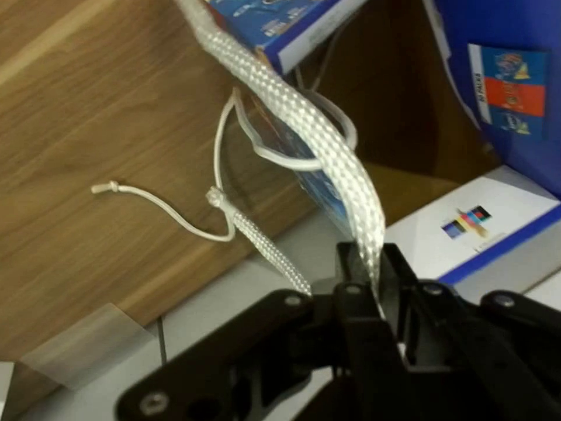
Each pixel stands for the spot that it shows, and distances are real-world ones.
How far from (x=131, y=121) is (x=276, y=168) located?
0.555 ft

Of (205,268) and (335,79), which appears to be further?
(205,268)

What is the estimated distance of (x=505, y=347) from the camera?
0.093 meters

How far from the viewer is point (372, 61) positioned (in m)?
0.469

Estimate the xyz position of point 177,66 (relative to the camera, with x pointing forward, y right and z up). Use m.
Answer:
(0.416, -0.099, 0.138)

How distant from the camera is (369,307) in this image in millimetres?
117

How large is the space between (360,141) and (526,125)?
0.224 metres

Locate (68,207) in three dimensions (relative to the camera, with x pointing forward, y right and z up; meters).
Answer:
(0.460, -0.224, 0.003)

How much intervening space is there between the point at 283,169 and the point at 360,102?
11.9 cm

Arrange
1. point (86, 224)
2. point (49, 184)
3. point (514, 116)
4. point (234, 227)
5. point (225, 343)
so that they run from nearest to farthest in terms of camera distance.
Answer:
point (225, 343) → point (514, 116) → point (49, 184) → point (86, 224) → point (234, 227)

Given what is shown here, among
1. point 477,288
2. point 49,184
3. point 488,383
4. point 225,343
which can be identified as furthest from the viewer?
point 49,184

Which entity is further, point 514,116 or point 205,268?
point 205,268

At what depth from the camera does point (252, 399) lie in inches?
4.08

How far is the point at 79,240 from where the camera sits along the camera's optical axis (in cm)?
48.4

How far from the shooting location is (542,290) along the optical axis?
0.382 metres

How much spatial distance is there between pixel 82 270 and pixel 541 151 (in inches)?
18.97

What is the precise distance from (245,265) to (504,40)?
40.9 cm

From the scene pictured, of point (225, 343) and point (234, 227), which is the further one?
point (234, 227)

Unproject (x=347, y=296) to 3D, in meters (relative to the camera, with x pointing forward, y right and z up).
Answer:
(0.123, 0.019, -0.025)

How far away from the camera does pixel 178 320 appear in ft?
1.901

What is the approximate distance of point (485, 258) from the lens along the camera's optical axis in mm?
346

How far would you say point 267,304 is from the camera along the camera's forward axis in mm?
118

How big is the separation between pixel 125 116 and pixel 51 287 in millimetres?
229
